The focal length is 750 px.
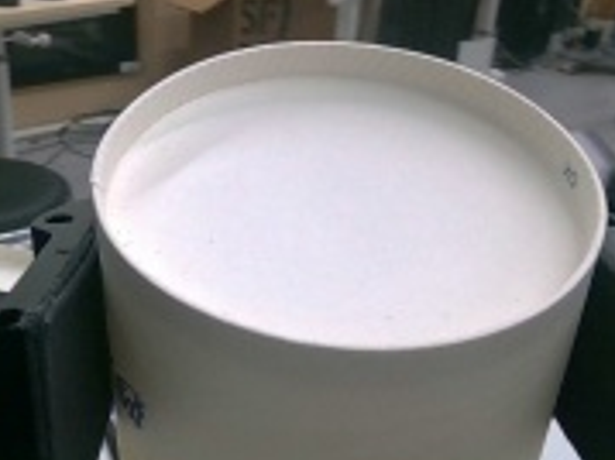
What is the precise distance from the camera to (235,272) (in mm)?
77

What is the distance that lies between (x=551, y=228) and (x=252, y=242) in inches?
1.35

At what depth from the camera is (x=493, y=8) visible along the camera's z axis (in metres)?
2.907

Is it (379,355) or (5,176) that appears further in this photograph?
(5,176)

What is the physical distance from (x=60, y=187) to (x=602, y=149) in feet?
5.110

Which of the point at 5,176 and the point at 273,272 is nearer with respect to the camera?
the point at 273,272

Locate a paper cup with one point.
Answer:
(348,348)

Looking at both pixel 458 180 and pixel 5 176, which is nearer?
pixel 458 180

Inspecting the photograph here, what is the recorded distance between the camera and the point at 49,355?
7.4cm

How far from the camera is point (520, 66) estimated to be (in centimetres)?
410.5

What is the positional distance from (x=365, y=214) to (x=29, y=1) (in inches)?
64.36

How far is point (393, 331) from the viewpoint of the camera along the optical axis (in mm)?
73

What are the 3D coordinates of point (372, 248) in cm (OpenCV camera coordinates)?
(0.7, 0.2, 8.2)

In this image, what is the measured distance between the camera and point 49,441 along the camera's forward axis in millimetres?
75

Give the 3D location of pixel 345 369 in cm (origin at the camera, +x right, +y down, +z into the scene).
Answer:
(0.3, 1.3, 6.9)

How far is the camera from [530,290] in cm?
8.0

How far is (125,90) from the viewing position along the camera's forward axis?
9.746ft
